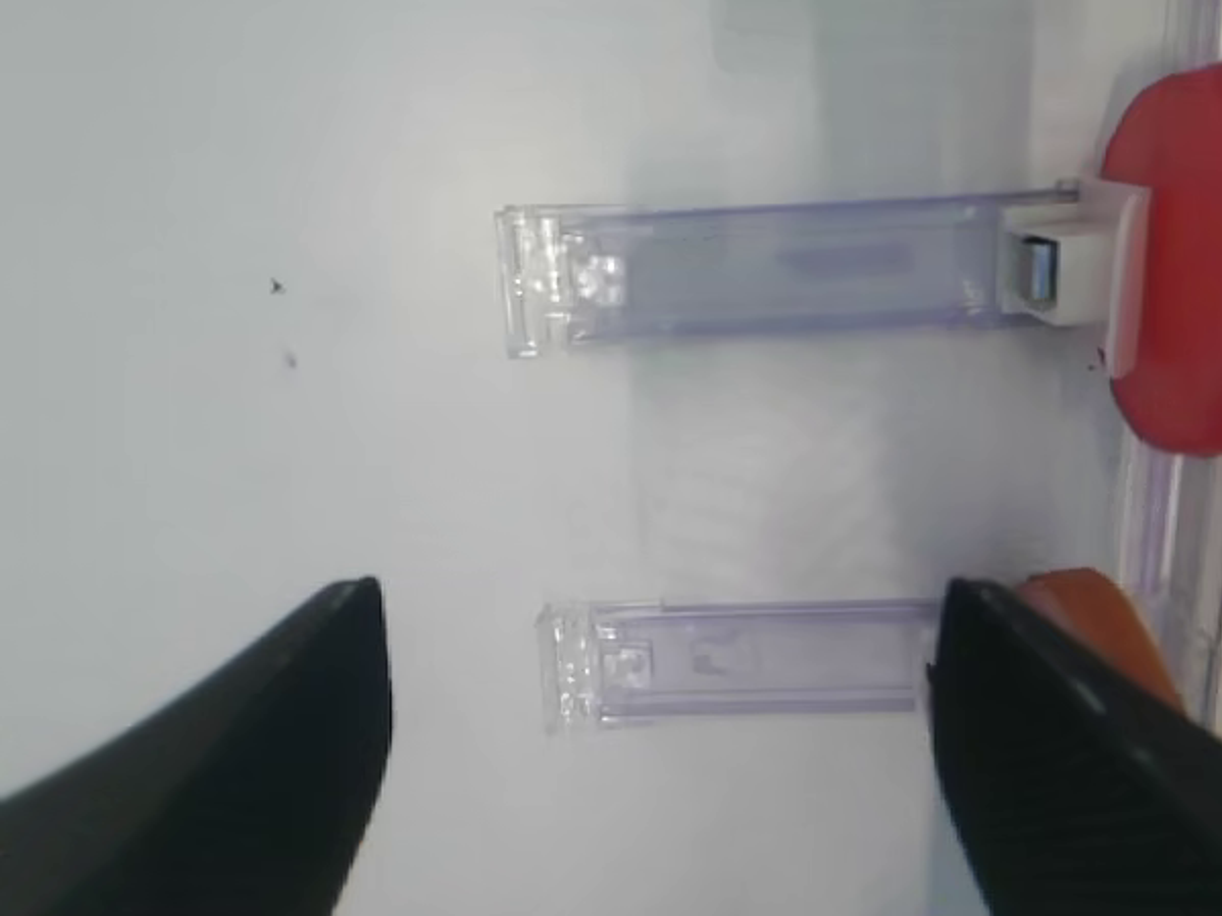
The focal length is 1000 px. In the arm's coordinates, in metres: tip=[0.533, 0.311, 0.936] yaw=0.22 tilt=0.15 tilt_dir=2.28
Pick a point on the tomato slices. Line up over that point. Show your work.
Tomato slices: pixel (1208, 260)
Spot straight below the gripper: (692, 353)
Error right in the image ≈ 0.098 m
Error up in the image ≈ 0.034 m
Image right, in the arm's axes = (cos(yaw), sin(yaw)) = (cos(0.22), sin(0.22)) = (0.976, 0.218)
Image up, in the arm's axes = (-sin(yaw), cos(yaw)) = (-0.218, 0.976)
Move = error right · image right + error up · image up = 0.098 · (0.976, 0.218) + 0.034 · (-0.218, 0.976) = (0.088, 0.055) m
Goal = tip + move = (0.533, 0.311) + (0.088, 0.055) = (0.621, 0.366) m
Length of the move = √(0.088² + 0.055²) = 0.104 m
Lined up before the move (within 0.02 m)? 0.104 ≥ 0.02, so no
